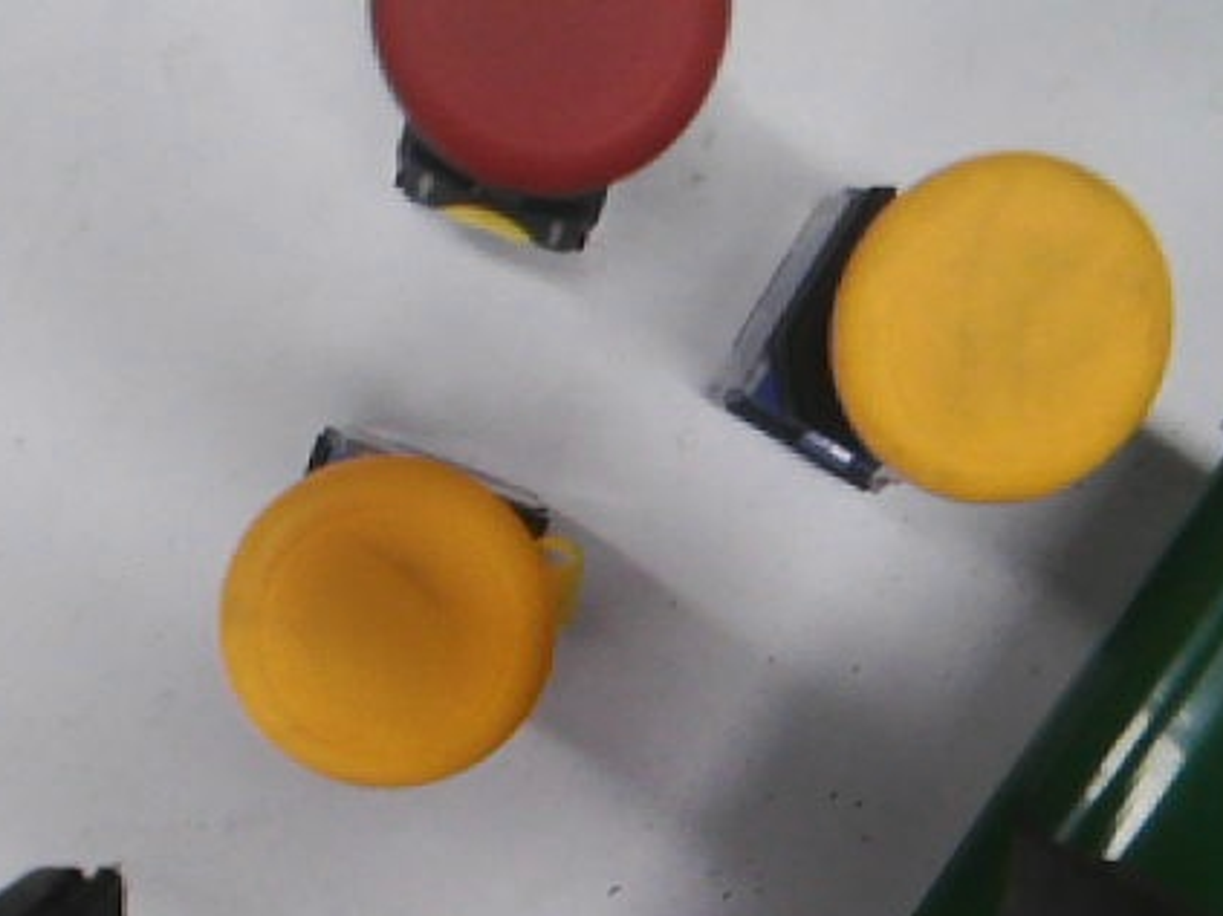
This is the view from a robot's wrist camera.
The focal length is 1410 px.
### From the camera's angle, does the yellow button located at [1001, 319] head right if it's pushed away from the red button located at [550, 99]?
yes

### To wedge a folded napkin into the gap between the yellow button located at [1001, 319] and the red button located at [550, 99], which side of the red button located at [550, 99] should it go against, from the camera's view: right or left?
right

### Suppose the image is a map with north at the bottom. Is the yellow button located at [1001, 319] north of the red button located at [550, 99]?
yes

